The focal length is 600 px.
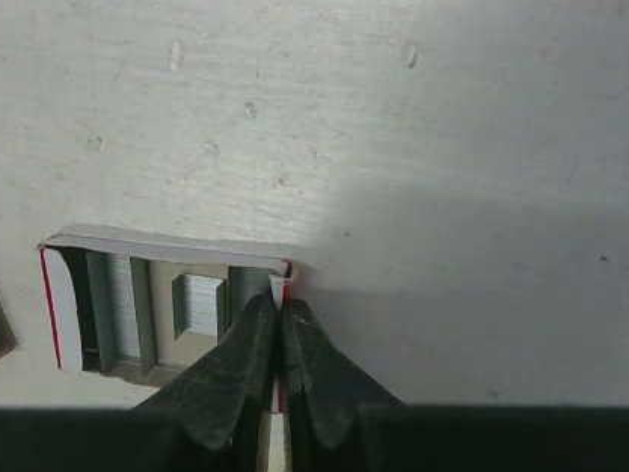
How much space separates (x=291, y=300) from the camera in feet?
0.461

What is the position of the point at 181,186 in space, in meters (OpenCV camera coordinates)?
(-0.033, -0.012, 0.146)

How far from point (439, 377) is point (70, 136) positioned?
111 millimetres

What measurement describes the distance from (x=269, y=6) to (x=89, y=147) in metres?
0.059

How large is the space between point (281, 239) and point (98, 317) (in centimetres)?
5.4

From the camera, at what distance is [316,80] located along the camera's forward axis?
13.0 centimetres

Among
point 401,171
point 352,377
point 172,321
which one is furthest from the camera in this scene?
point 172,321

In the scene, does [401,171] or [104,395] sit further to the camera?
[104,395]

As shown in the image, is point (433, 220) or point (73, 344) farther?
point (73, 344)

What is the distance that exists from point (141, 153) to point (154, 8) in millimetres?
34

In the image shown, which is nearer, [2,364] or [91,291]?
[91,291]

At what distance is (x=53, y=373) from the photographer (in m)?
0.178

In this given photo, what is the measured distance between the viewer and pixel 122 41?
13.8 cm

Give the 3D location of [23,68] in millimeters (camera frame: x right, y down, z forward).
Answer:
(-74, -42, 146)

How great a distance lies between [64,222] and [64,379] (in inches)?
2.04

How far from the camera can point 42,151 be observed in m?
0.153

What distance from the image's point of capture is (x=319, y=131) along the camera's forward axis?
133 mm

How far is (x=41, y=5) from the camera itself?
0.458 ft

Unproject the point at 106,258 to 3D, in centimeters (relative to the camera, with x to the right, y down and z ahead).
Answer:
(-5.4, 0.6, 15.3)

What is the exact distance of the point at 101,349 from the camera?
0.518ft

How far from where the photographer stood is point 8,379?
18.4 centimetres

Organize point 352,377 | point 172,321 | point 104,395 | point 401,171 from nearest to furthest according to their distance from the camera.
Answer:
1. point 352,377
2. point 401,171
3. point 172,321
4. point 104,395

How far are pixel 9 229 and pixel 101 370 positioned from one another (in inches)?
1.89
